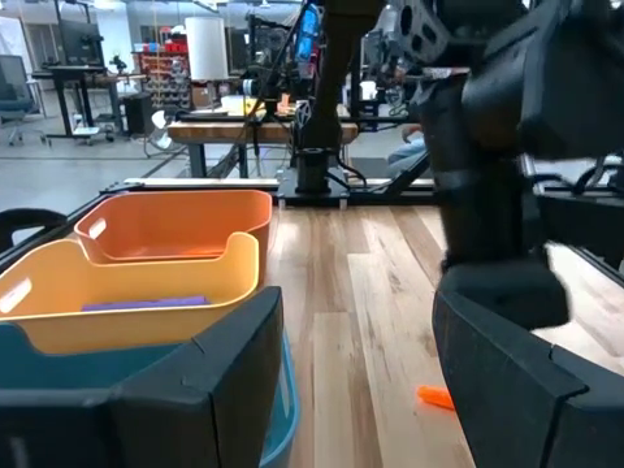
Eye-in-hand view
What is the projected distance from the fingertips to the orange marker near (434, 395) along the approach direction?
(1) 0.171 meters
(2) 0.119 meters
1
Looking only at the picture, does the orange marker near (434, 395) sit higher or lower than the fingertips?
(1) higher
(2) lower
2
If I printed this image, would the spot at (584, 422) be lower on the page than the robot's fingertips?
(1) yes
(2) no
1
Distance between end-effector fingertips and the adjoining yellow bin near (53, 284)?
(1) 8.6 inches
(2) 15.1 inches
2
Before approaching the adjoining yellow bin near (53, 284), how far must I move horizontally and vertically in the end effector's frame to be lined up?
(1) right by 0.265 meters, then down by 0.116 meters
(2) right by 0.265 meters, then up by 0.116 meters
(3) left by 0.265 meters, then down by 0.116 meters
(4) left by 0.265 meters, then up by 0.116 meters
3
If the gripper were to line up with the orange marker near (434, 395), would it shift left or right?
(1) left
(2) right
2
